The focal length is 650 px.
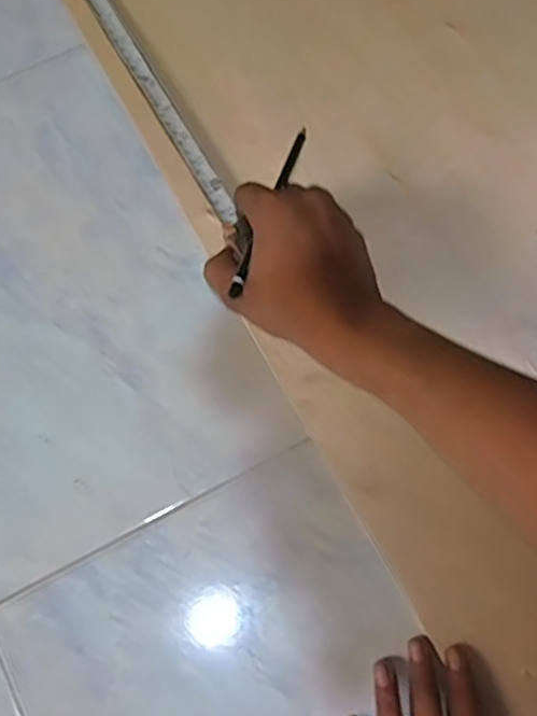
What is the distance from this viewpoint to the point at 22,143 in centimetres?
53.9

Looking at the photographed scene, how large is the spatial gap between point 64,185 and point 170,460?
24.5 cm

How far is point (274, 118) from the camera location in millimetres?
548

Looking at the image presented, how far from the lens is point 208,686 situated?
458 mm

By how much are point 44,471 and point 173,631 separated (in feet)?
0.49

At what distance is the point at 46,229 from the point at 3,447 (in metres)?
0.18

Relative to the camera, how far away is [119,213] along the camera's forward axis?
53.1cm

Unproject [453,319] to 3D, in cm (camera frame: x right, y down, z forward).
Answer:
(14.7, -3.1, 52.9)

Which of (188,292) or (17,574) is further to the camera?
(188,292)

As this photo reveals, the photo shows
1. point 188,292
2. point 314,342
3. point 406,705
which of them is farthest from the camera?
point 188,292

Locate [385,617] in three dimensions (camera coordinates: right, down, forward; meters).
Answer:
(0.083, 0.185, 0.472)

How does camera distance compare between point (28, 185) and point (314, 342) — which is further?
point (28, 185)

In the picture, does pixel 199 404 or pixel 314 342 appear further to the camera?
pixel 199 404

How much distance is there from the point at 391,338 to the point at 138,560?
9.58 inches

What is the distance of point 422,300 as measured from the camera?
533mm

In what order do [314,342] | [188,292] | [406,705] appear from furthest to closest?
[188,292], [406,705], [314,342]

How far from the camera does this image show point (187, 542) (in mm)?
476

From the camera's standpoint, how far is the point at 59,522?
471 mm

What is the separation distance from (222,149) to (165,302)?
13.6 centimetres

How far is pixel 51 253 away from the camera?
0.52 m

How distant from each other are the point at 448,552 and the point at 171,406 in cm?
22.8

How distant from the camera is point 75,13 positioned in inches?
21.59

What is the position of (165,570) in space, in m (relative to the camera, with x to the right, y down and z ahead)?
(-0.075, 0.154, 0.470)
